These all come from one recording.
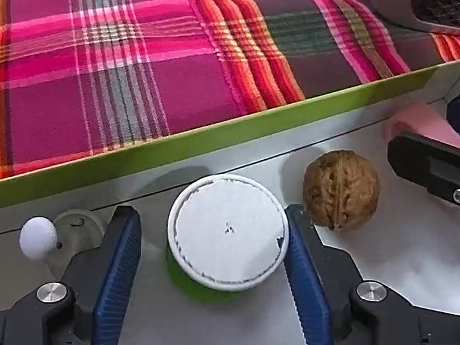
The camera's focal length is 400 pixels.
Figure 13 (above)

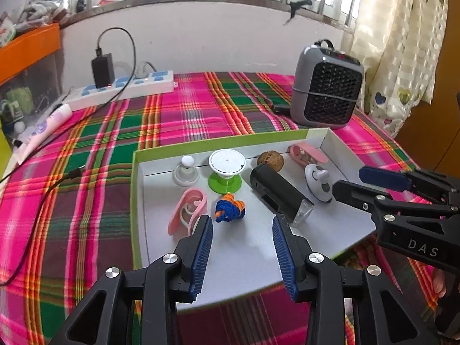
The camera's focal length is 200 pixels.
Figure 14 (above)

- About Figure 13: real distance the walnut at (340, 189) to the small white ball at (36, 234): 98 millimeters
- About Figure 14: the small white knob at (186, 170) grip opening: 24 millimeters
